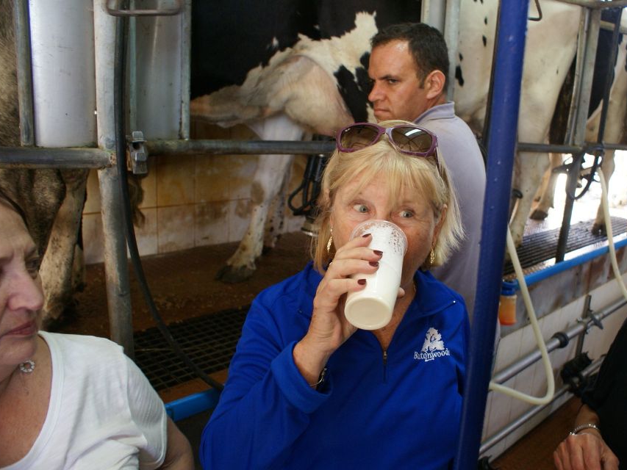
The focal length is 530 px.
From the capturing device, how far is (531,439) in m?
3.00

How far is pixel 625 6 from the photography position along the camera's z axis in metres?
2.58

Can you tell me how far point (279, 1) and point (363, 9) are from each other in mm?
502

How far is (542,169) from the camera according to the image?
4.03 m

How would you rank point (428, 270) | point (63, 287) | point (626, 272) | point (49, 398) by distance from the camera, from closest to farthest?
point (49, 398) < point (428, 270) < point (63, 287) < point (626, 272)

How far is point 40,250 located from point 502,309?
6.08 feet

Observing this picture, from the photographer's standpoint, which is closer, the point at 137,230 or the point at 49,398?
the point at 49,398

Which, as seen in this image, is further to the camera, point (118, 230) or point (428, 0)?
point (428, 0)

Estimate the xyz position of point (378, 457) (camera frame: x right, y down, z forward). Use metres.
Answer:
(0.13, 0.45, 1.06)

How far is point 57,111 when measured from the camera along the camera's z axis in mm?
1280

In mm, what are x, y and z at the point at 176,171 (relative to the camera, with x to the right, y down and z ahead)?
(-985, -456, 3796)

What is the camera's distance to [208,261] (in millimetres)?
3645

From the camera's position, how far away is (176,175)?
3.81 meters

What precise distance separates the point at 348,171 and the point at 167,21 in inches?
32.0

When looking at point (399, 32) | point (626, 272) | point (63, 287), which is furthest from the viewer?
point (626, 272)

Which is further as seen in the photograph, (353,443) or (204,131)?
(204,131)

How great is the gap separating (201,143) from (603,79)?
3.51m

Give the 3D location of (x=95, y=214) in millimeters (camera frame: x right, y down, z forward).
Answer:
(-1410, -136, 3427)

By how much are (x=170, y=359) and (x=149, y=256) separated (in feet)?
5.46

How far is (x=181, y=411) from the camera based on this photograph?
165cm

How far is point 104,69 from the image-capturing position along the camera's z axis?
4.17 ft

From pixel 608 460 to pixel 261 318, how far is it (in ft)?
3.99

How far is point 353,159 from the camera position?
108 centimetres
